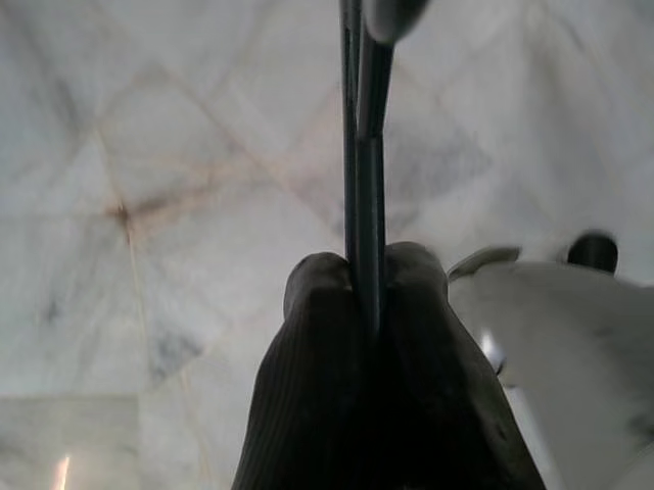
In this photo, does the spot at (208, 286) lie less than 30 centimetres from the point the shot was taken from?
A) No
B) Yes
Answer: A
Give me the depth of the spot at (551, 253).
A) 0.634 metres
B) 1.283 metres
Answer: A
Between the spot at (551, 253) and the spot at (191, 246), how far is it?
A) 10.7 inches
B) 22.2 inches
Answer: B
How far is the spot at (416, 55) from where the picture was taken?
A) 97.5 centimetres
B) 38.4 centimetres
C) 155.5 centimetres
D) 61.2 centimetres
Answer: D
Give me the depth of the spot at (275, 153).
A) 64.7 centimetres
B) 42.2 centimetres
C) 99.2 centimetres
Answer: A
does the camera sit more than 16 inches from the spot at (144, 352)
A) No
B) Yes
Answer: B
